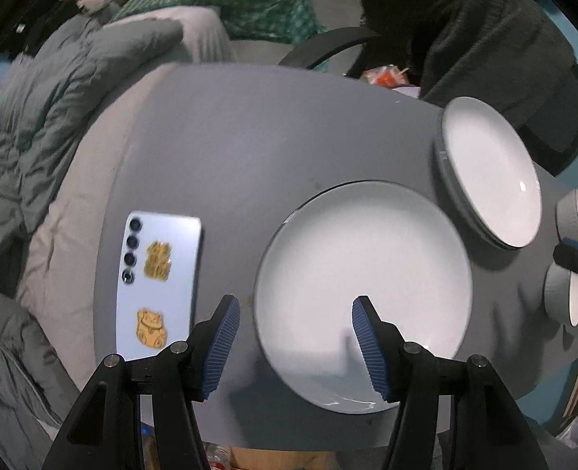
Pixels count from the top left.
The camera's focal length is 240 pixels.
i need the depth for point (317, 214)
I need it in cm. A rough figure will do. 16
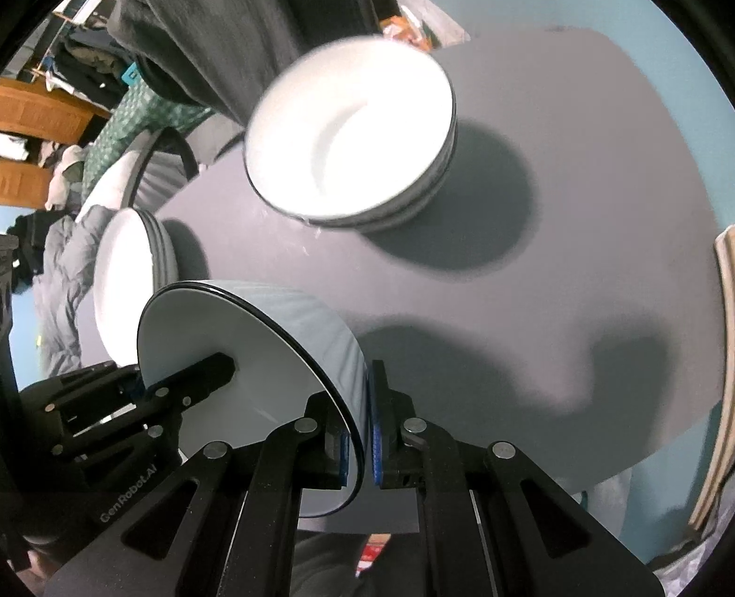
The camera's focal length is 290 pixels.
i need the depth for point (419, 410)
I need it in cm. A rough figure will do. 18
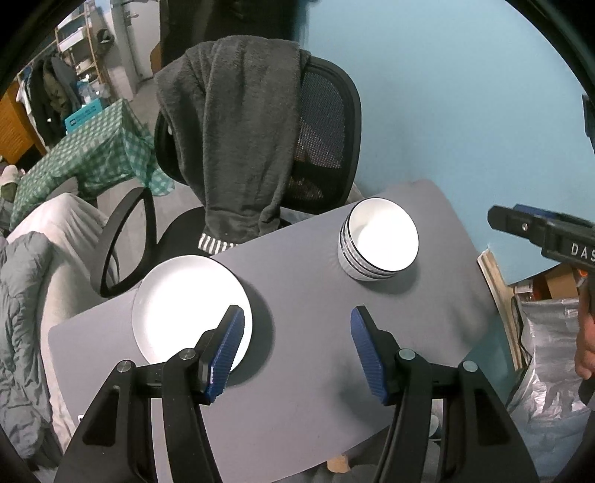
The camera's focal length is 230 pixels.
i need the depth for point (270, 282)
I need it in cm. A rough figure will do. 32
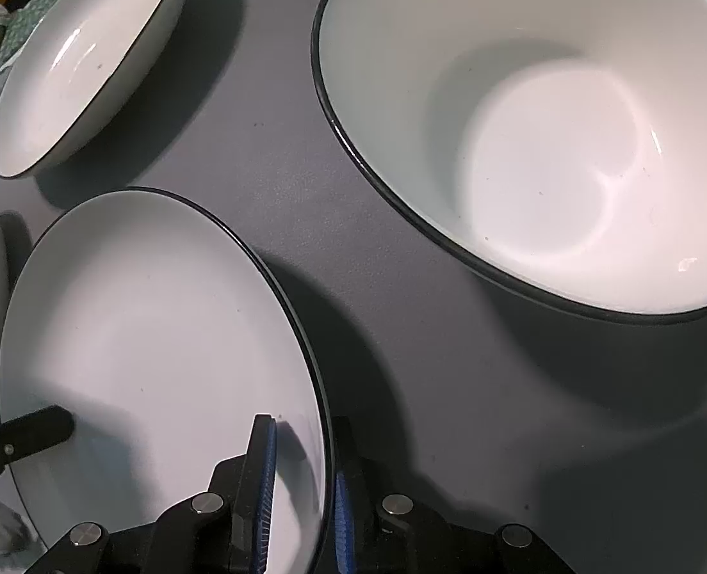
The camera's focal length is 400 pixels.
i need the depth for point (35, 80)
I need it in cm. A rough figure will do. 18
